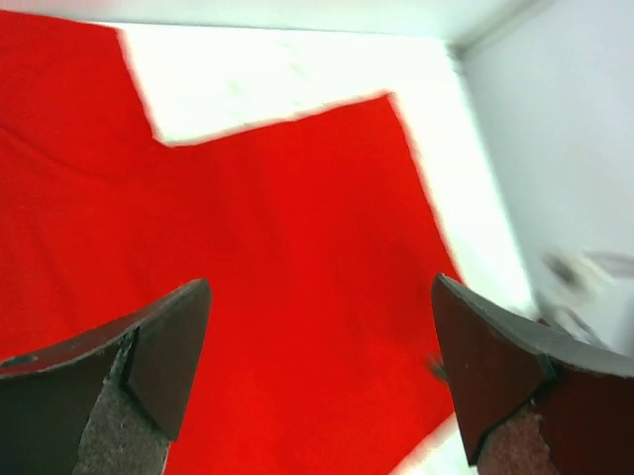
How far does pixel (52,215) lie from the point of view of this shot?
0.342 m

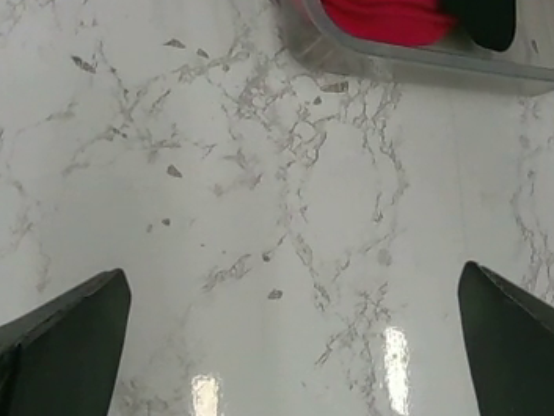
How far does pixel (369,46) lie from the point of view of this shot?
0.373 m

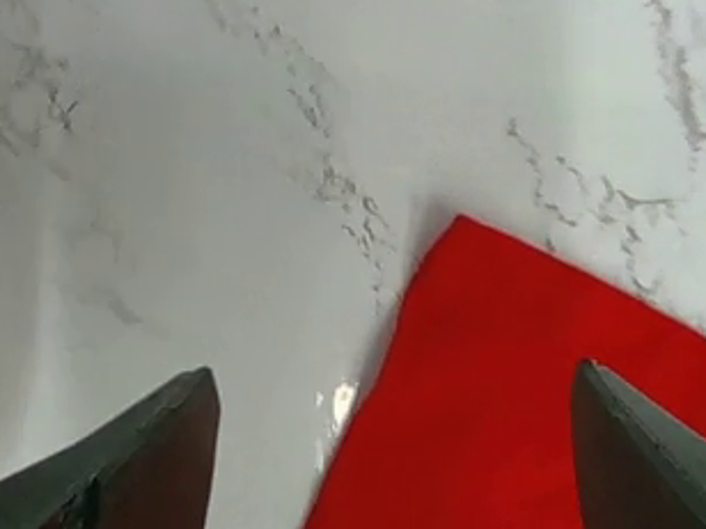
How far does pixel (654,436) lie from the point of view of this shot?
0.108 m

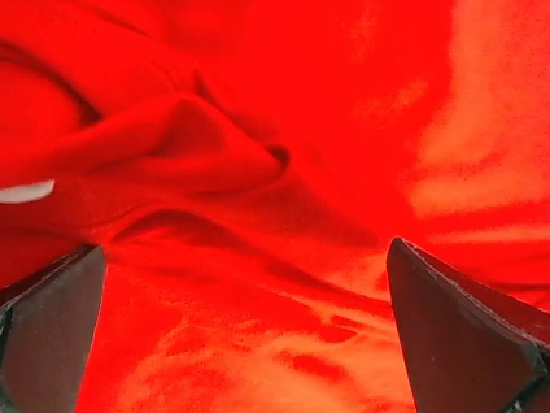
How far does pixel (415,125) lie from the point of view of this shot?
0.163 m

